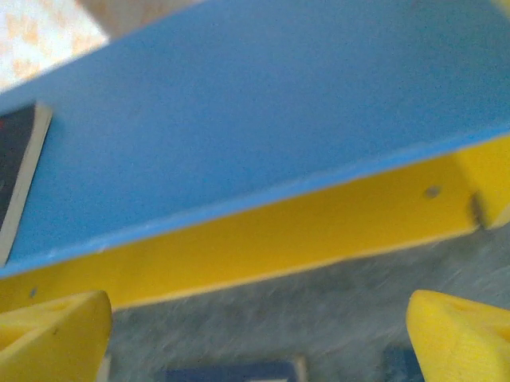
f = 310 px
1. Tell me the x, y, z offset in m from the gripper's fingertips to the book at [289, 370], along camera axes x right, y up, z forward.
0.023, -0.100, 0.136
